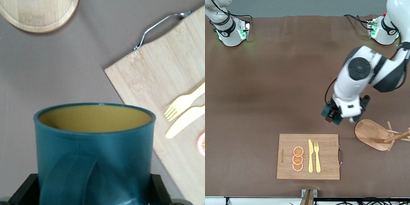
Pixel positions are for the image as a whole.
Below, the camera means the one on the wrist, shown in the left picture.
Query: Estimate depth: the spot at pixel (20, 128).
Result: Approx. 382 mm.
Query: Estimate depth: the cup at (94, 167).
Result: Approx. 106 mm.
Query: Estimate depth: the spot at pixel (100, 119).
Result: Approx. 169 mm.
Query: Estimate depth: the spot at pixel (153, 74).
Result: Approx. 364 mm.
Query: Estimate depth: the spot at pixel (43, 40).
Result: Approx. 361 mm.
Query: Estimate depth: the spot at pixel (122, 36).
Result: Approx. 366 mm.
